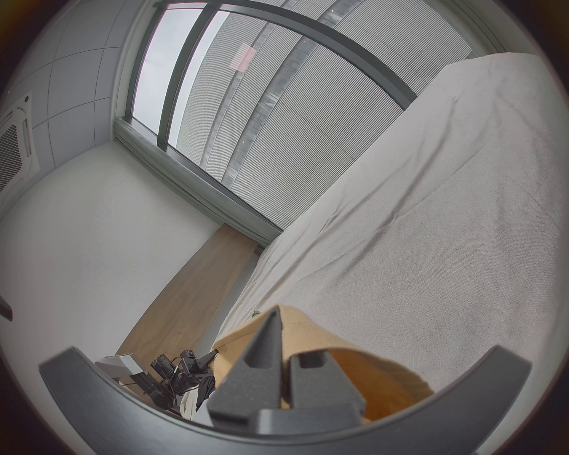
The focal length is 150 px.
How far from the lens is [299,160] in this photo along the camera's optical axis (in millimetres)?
1057

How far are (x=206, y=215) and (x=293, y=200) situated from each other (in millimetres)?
893

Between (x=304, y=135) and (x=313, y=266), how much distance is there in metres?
0.897

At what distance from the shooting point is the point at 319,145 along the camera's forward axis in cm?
96.1

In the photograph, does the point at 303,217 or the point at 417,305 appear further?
the point at 303,217

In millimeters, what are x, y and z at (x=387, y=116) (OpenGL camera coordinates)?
(649, 699, -714)

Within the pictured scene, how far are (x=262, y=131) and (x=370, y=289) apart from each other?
1172 mm

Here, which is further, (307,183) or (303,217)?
(307,183)

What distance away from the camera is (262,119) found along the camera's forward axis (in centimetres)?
96.2

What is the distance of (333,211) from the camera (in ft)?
2.014

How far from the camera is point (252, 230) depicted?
137.1 centimetres

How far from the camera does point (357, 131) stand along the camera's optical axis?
83.1 cm

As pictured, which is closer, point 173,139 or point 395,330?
point 395,330

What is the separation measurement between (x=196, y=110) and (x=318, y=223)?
4.577 feet

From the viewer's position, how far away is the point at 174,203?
1322mm

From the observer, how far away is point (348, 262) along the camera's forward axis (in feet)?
1.082

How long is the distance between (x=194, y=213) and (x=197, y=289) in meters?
0.780

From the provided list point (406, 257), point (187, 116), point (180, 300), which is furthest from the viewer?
point (187, 116)

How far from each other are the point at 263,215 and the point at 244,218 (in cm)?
18.8

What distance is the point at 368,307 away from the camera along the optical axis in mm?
210

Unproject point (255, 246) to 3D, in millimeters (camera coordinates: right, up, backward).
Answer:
(-275, -172, -1447)

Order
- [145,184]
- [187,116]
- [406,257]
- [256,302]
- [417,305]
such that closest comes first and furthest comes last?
[417,305] < [406,257] < [256,302] < [187,116] < [145,184]

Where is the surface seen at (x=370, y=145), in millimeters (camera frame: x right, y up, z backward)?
(565, 538, -842)
